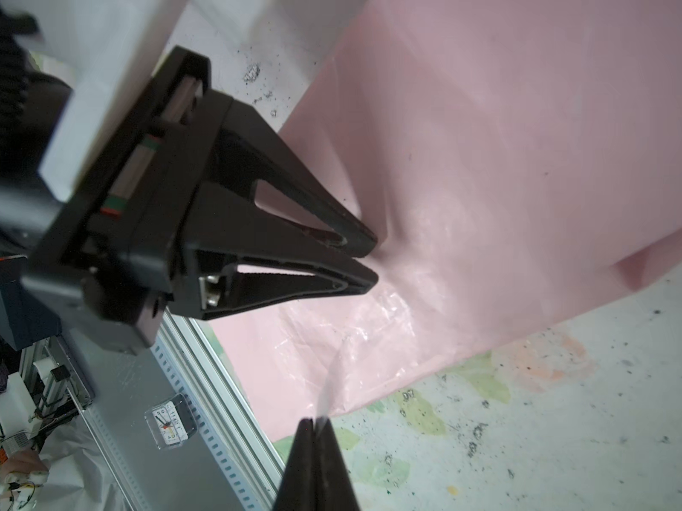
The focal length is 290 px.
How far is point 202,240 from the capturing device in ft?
0.254

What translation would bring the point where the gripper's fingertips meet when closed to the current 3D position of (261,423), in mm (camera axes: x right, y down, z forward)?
(-44, 51, 93)

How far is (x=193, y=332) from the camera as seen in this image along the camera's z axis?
346 mm

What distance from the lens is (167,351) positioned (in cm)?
37.2

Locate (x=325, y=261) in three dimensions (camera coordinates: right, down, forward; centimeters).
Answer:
(-0.6, 0.3, 10.7)

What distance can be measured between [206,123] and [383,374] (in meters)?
0.128

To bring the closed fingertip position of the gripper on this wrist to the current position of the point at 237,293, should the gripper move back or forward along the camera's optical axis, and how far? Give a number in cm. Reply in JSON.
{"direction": "forward", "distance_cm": 3.2}

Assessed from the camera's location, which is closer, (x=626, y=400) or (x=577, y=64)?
(x=577, y=64)

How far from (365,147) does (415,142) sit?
2.2 centimetres

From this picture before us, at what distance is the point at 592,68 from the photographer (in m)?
0.099

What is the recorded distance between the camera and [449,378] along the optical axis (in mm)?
214

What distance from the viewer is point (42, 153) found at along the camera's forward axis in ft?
0.258

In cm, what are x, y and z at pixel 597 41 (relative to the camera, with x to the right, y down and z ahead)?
(7.6, -6.0, 9.8)

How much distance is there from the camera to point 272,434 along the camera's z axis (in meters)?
0.183

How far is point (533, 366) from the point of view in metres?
0.190

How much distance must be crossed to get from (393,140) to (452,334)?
0.270 feet

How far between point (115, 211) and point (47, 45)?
36mm

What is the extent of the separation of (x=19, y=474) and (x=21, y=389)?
0.246m

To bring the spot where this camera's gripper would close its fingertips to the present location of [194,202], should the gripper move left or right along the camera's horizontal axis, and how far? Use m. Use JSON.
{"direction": "left", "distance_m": 0.033}

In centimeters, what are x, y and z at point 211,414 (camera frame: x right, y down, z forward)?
(-17.3, 19.8, 35.6)

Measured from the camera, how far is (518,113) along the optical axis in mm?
107

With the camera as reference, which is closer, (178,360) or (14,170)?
(14,170)

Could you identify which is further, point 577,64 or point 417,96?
point 417,96

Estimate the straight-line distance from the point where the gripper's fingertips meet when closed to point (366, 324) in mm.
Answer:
65

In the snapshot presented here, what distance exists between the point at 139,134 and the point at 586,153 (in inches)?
5.60

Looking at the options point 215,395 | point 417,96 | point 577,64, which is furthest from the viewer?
point 215,395

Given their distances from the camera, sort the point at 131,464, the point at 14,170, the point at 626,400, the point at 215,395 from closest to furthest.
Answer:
the point at 14,170, the point at 626,400, the point at 215,395, the point at 131,464
